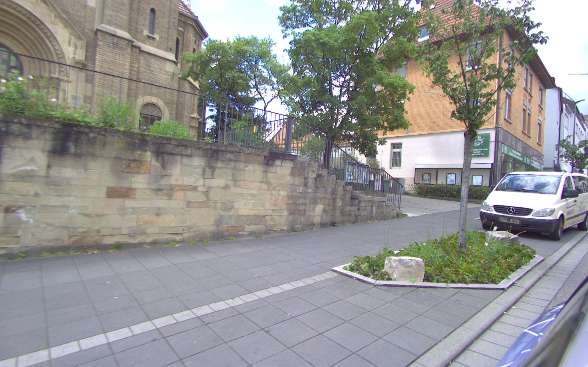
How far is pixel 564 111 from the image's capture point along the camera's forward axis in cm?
3626

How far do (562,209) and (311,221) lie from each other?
6680 mm

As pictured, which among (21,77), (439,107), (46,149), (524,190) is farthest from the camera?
(439,107)

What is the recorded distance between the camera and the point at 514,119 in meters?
20.8

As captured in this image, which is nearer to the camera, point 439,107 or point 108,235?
point 108,235

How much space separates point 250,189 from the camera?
7.00 meters

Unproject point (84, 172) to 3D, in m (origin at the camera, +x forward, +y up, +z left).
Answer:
(5.26, 0.12, 3.55)

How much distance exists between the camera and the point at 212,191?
647cm

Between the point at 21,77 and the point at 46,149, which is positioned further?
the point at 21,77

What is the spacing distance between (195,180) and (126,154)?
1.35 metres

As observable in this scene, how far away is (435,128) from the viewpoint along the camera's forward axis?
2213 centimetres

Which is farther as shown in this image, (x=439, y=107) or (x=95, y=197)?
(x=439, y=107)

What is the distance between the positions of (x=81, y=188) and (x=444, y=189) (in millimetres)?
20616

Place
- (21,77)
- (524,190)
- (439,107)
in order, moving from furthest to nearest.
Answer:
(439,107) → (524,190) → (21,77)

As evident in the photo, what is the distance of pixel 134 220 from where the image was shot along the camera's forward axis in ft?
18.7

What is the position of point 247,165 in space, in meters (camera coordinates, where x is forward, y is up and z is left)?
(6.92, 0.31, 0.97)

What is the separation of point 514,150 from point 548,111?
15.4 m

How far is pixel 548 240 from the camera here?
779 centimetres

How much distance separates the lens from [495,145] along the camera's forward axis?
19.2m

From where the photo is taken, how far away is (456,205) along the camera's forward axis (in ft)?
53.4

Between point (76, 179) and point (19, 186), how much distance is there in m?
0.75

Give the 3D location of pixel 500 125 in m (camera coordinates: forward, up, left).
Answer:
(19.02, 3.30, -13.15)

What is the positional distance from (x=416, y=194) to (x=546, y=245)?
576 inches
